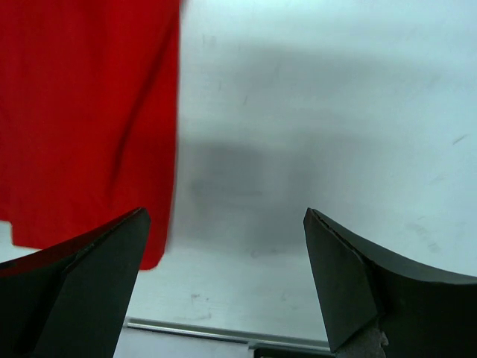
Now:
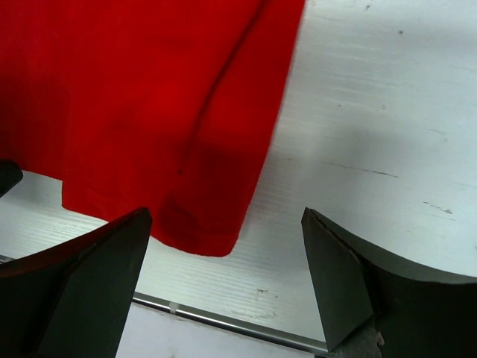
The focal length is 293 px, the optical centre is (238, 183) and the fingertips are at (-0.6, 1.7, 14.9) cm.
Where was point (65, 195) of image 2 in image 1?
[14, 234]
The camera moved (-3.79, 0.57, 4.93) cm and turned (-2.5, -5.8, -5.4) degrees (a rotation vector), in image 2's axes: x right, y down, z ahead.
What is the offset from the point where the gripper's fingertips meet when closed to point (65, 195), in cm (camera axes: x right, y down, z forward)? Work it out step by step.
In image 1: (14, 234)
Lens distortion: too large to triangulate
Depth by eye ≈ 17.7 cm
Right of the camera ≈ -10.6 cm
Down from the camera ≈ 0.8 cm
From the fingertips = (right, down, depth) - fingertips = (-10.6, 0.8, 17.7) - (-0.6, 1.7, 14.9) = (-10.0, -0.9, 2.8) cm
Would closing now pinch that exact spot? no
